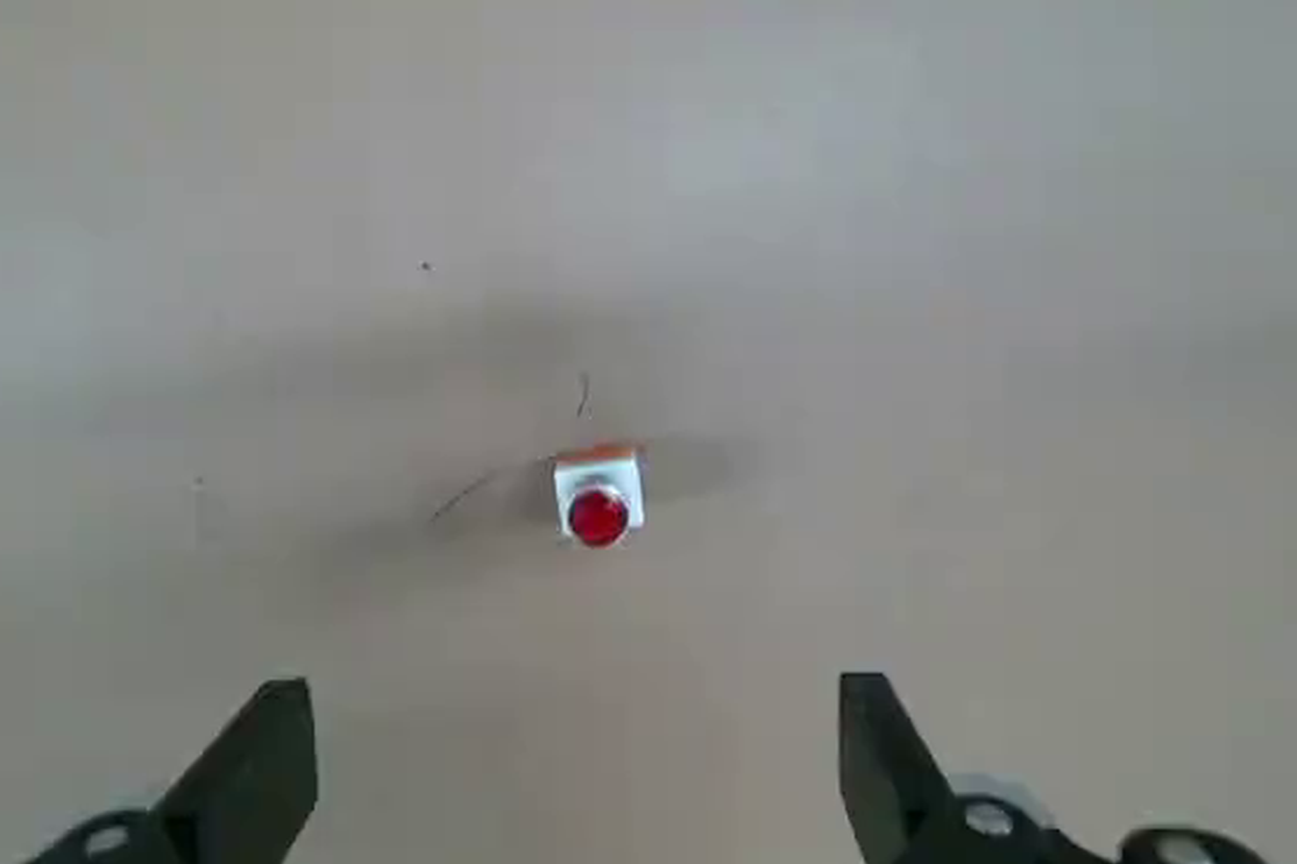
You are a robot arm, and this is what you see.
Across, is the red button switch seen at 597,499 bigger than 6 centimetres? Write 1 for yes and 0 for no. 0
